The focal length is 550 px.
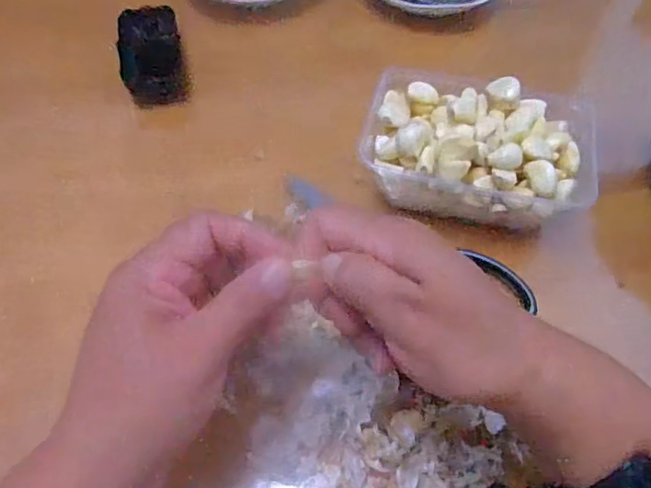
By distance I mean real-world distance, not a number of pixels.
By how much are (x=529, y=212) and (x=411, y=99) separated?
12.3 cm

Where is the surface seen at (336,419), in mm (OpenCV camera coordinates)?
(7, 102, 321)

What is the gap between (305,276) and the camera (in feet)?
0.87

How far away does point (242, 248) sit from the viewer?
258mm

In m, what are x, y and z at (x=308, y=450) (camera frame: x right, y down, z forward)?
(-0.009, 0.117, 0.316)

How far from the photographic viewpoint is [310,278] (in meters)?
0.27

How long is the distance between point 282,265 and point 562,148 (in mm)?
237

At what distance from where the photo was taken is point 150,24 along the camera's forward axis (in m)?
0.50

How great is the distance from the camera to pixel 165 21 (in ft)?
1.66

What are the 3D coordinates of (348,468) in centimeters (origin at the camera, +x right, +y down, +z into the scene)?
(1.3, 12.5, 31.0)

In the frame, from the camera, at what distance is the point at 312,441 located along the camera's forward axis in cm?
31.8

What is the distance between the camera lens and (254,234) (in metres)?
0.26

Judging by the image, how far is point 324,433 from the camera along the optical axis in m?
0.32

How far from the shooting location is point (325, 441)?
1.040 ft
